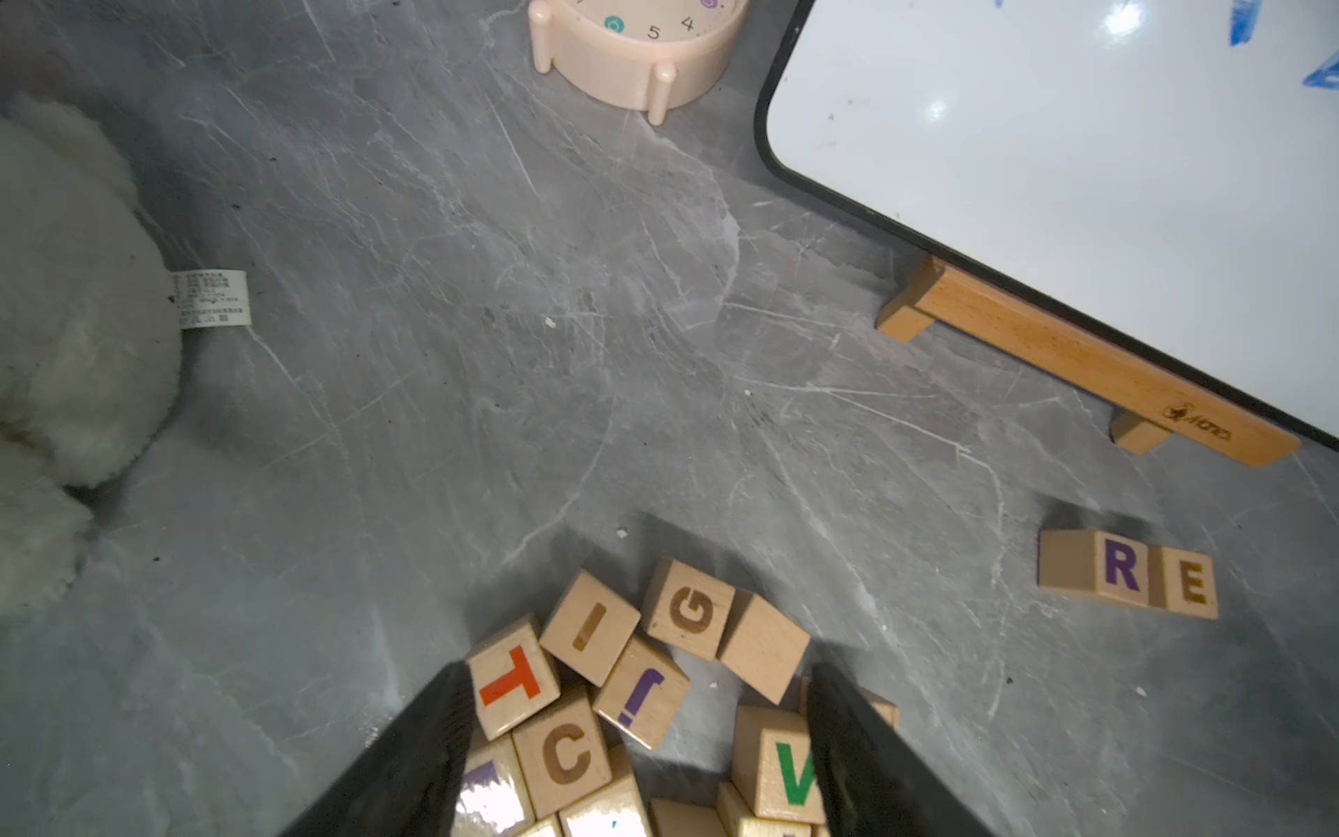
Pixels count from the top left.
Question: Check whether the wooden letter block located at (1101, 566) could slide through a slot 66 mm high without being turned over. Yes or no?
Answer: Yes

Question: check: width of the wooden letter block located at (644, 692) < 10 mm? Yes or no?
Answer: No

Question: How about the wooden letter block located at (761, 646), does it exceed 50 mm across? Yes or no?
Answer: No

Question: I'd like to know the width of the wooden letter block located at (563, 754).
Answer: It measures about 30 mm.

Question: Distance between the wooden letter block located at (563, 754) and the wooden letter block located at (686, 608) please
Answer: They're about 66 mm apart.

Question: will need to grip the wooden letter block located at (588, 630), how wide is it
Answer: 30 mm or so.

